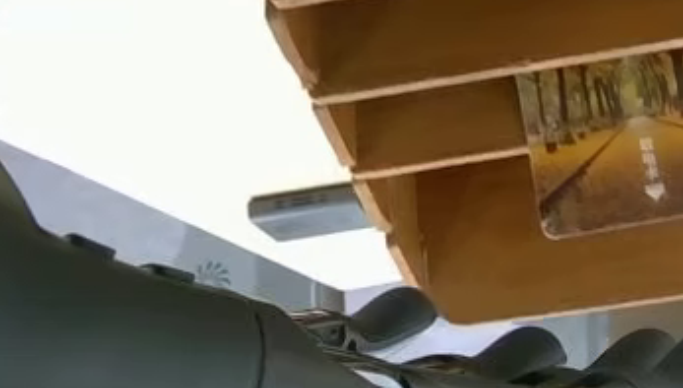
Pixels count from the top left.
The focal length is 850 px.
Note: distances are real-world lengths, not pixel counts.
Question: Any idea how far point x=160, y=54 is from point x=599, y=255? Tell me briefly.
Answer: Roughly 0.22 m.

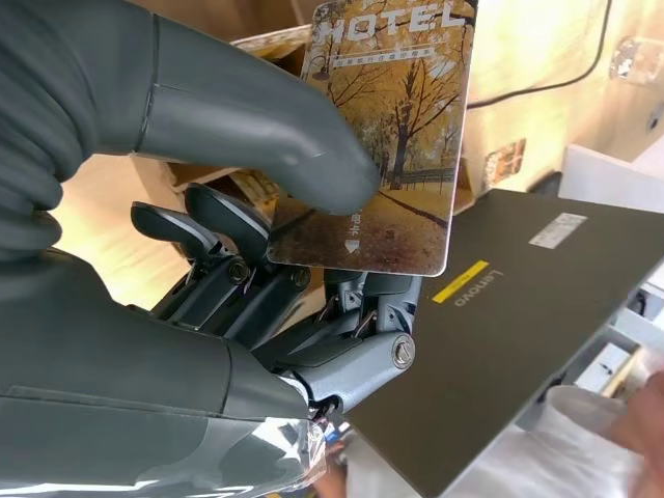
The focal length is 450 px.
Question: Any idea how far point x=487, y=268 is from point x=568, y=303? Tell me briefly.
Answer: Roughly 0.10 m.

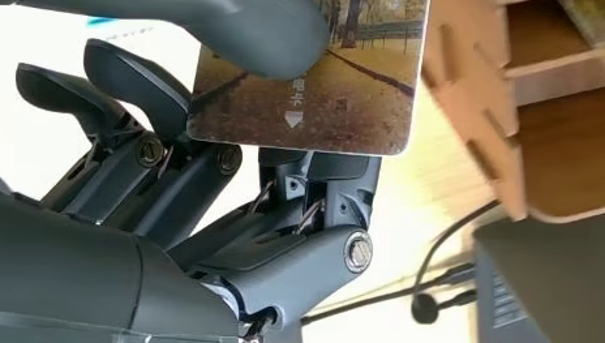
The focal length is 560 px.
Question: Any idea how far point x=574, y=151 is from point x=562, y=37? Tell me briefly.
Answer: Roughly 0.05 m.

